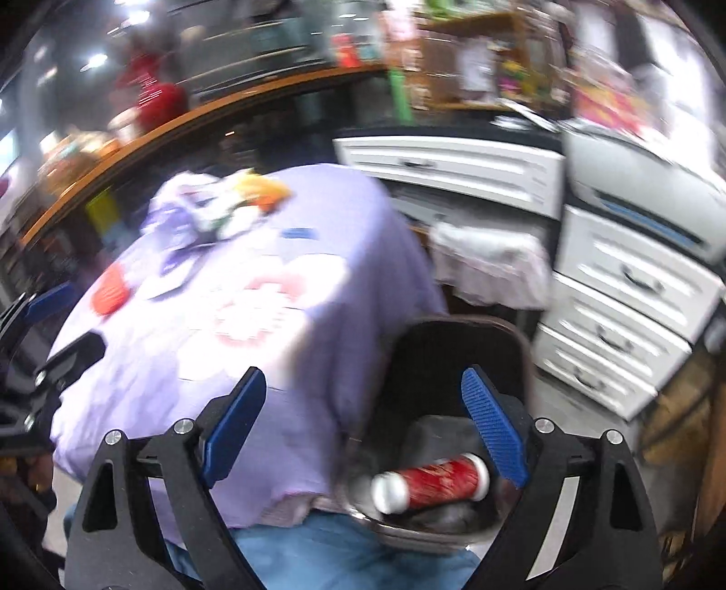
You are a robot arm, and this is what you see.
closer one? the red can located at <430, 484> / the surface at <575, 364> red can located at <430, 484>
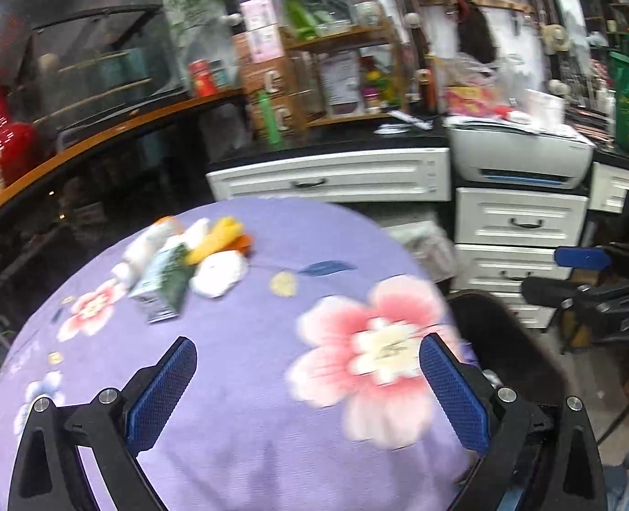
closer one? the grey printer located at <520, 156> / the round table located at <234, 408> round table
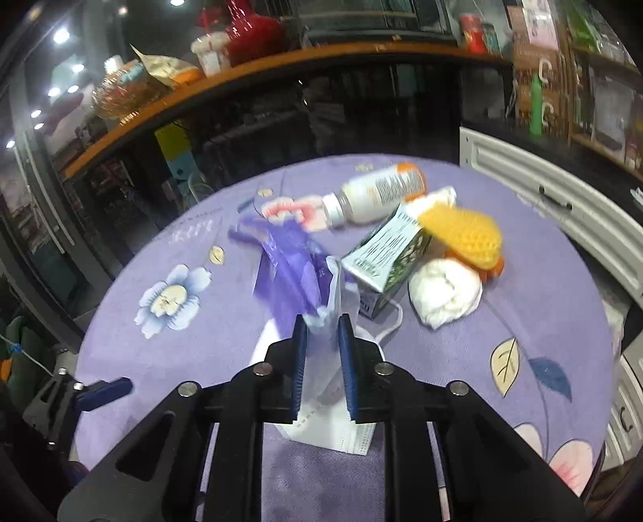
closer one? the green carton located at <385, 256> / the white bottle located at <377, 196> green carton
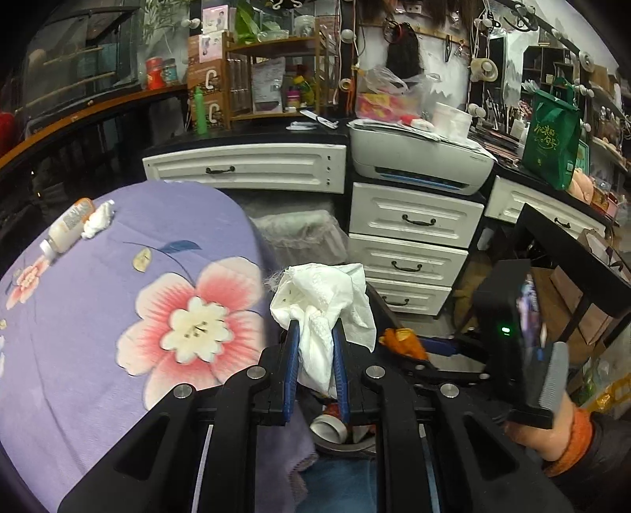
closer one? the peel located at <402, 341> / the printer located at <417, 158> peel
